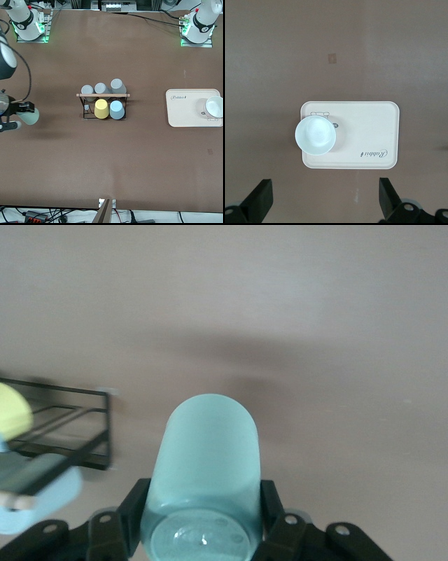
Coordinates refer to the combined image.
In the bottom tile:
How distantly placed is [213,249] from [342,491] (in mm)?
397

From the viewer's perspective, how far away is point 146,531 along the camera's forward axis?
11.9 cm

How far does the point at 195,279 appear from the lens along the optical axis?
1.162 feet

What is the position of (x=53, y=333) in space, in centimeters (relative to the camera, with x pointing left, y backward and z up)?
(25.3, -39.7, 9.0)

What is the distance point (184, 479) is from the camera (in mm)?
123

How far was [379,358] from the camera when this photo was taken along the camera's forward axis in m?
0.356

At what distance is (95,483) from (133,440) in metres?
0.118

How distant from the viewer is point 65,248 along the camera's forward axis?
0.360 metres

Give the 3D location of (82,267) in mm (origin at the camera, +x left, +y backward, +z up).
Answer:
(195, -365, 172)

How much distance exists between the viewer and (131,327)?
381mm

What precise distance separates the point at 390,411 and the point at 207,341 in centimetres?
27.3

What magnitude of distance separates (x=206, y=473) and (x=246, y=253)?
0.302 meters

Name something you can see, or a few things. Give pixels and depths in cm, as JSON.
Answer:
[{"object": "cup", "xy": [208, 463], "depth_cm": 13.3}]

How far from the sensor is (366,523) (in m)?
0.430

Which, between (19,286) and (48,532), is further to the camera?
(19,286)

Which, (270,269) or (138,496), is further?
(270,269)

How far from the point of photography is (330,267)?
13.07 inches

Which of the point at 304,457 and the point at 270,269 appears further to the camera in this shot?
the point at 304,457
